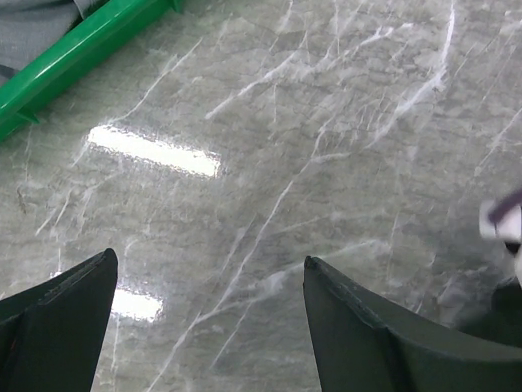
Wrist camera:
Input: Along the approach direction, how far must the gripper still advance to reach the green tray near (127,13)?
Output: 0.146 m
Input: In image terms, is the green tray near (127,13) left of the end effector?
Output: yes
